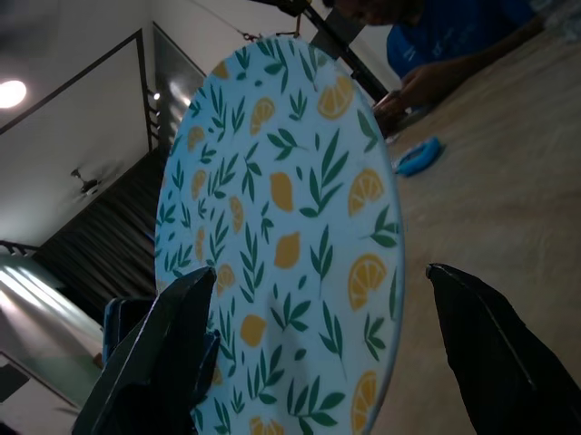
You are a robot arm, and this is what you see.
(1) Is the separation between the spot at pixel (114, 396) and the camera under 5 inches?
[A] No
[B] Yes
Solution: B
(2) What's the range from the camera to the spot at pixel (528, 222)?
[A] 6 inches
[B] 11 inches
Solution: B
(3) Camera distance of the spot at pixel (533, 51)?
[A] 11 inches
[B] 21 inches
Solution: B
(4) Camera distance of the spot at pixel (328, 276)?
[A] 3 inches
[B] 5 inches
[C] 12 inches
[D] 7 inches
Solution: B
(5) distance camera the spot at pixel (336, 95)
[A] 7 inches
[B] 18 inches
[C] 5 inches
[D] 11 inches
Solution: C
